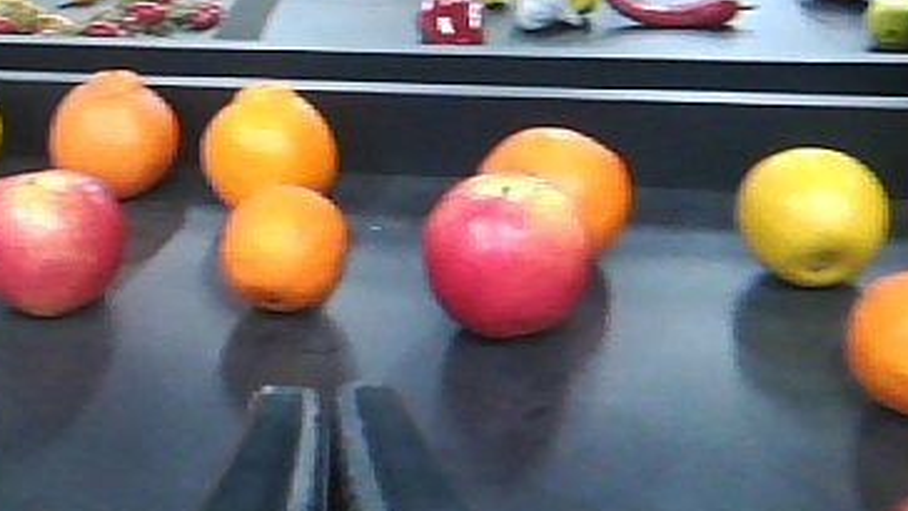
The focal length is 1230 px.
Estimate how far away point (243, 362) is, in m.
0.707
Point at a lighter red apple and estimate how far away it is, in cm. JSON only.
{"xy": [41, 233], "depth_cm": 73.6}
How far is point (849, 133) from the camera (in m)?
0.882
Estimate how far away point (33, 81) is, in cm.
102.6
